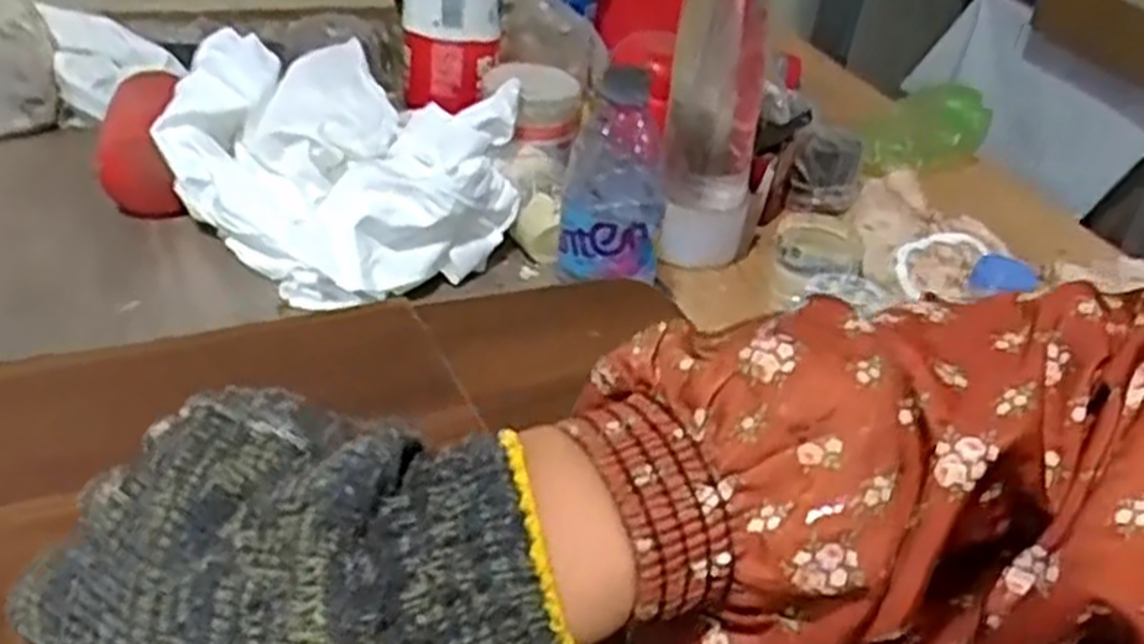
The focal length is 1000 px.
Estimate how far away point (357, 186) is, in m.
0.71
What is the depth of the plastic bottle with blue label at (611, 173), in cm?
64.3
